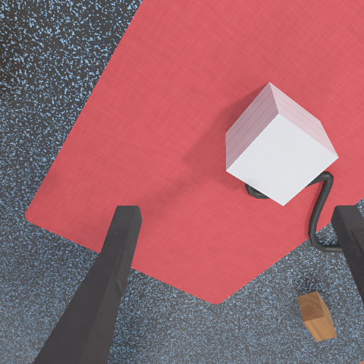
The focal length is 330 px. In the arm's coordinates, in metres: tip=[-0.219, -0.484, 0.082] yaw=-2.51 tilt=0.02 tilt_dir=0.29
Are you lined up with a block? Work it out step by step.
Block: pixel (277, 146)
Spot straight below the gripper: (232, 111)
Offset right in the image ≈ 0.025 m
Offset up in the image ≈ 0.000 m
Image right, in the arm's axes = (cos(yaw), sin(yaw)) = (cos(-2.51), sin(-2.51)) = (-0.807, -0.590)
Image up, in the arm's axes = (-sin(yaw), cos(yaw)) = (0.590, -0.807)
Move = offset right * image right + offset up * image up = 0.025 * (-0.807, -0.590) + 0.000 * (0.590, -0.807) = (-0.020, -0.015) m
New position = tip + move = (-0.219, -0.484) + (-0.020, -0.015) = (-0.239, -0.499) m
Distance to move = sqrt((-0.020)^2 + (-0.015)^2) = 0.025 m
Lined up (within 0.02 m)? 0.025 >= 0.02, so no
